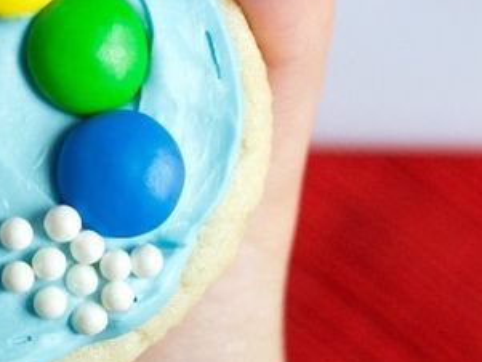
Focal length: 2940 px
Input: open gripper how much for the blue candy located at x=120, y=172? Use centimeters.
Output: 1.3 centimeters.
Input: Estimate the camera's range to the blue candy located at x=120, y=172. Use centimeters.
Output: 30.2 centimeters.
